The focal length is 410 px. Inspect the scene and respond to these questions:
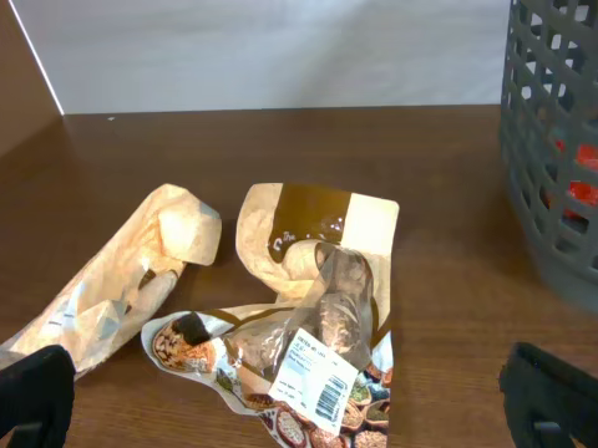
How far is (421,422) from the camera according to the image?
23.2 centimetres

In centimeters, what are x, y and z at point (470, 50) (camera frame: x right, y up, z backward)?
(22.8, 23.1, -53.3)

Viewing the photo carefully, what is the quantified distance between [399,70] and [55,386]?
575 millimetres

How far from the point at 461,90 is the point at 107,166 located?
493 millimetres

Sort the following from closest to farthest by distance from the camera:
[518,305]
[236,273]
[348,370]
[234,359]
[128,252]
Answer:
1. [234,359]
2. [348,370]
3. [518,305]
4. [128,252]
5. [236,273]

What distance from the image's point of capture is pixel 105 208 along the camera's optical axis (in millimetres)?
447

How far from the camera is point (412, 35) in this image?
0.53 meters

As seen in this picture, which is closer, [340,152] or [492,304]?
[492,304]

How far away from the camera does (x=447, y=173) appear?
0.44m

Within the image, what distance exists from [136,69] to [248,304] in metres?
0.48

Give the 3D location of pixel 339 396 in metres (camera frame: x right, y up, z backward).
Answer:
(0.023, -0.097, -0.225)

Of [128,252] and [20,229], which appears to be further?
[20,229]

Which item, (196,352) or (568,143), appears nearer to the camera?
(196,352)

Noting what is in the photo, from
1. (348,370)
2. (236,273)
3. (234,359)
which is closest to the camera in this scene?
(234,359)

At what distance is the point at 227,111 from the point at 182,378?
0.46 m

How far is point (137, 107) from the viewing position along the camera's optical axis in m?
0.67

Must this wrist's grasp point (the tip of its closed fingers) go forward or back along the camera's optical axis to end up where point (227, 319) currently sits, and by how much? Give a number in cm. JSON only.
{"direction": "forward", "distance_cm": 13.7}

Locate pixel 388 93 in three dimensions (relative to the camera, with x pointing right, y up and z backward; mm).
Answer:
(129, 188, -584)

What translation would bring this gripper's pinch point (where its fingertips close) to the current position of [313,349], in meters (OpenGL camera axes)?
(0.008, -0.036, -0.131)

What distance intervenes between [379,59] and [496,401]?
1.520 feet

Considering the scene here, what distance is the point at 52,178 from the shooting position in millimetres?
516

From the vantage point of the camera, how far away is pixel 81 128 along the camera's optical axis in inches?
25.19

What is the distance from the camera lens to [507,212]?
37.4cm

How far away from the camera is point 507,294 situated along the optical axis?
299 mm

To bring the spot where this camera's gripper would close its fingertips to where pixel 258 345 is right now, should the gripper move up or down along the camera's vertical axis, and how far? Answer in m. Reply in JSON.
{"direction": "down", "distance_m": 0.032}

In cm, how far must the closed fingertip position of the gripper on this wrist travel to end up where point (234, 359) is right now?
13.0

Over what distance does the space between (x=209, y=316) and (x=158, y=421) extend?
0.08 meters
